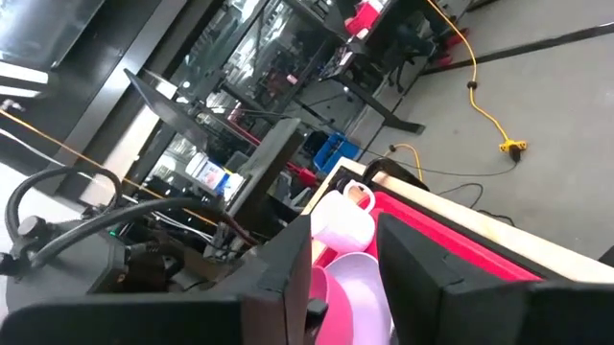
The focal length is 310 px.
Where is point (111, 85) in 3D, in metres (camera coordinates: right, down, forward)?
(-2.013, -0.887, 3.100)

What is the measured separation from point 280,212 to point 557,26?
2.054 metres

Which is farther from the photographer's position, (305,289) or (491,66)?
(491,66)

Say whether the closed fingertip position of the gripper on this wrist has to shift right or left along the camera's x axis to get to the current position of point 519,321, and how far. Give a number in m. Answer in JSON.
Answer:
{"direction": "right", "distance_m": 0.017}

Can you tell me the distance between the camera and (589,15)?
173.2cm

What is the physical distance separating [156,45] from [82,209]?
1.954 m

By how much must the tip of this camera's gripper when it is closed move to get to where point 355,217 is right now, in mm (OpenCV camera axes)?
(61, 52, 395)

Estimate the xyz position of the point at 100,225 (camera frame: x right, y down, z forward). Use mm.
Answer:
(-127, 31, 185)

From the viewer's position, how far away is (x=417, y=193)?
0.478 meters

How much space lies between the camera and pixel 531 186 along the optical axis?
1361 mm

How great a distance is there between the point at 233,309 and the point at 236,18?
13.055 ft

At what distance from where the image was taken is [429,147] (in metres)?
2.261

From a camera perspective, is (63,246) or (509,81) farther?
(509,81)

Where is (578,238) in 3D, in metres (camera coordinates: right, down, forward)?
(0.942, 0.227, 1.083)

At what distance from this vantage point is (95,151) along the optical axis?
310.4cm

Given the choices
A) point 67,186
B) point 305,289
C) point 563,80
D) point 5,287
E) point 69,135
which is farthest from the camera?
point 67,186

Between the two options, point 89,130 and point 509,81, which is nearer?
point 509,81

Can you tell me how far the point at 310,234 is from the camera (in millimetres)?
89

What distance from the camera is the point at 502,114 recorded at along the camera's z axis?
1.824 meters

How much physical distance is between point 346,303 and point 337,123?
377.8 centimetres

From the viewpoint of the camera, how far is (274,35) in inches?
140.38

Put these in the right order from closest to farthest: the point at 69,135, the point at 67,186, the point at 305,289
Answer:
the point at 305,289
the point at 69,135
the point at 67,186

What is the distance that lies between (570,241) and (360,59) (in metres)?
1.748

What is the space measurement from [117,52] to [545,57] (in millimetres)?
3655

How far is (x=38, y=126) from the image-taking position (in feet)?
9.572

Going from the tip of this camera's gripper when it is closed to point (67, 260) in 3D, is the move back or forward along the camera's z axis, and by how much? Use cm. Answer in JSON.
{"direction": "forward", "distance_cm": 6.6}

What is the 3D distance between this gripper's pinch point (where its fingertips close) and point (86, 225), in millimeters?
162
